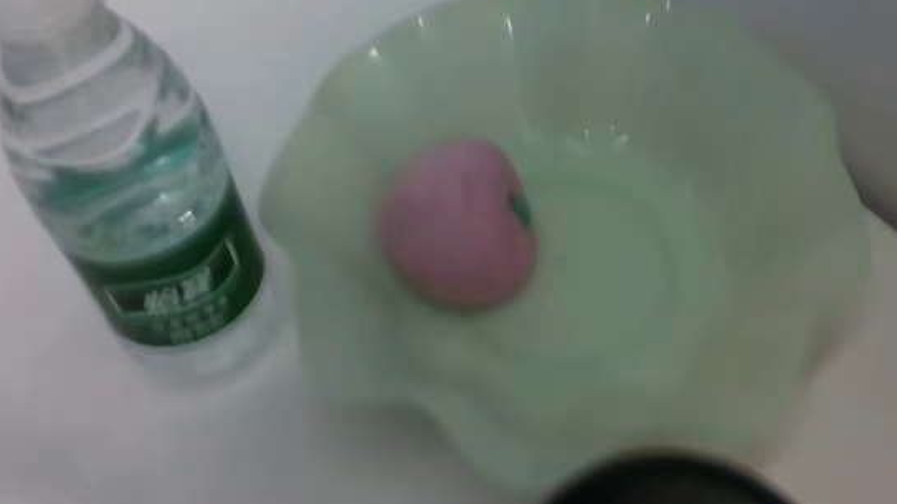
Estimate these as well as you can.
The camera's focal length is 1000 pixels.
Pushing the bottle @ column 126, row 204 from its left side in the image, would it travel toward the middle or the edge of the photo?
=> the middle
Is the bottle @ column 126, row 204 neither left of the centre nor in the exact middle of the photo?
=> no
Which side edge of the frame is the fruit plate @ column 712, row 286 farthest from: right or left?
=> left
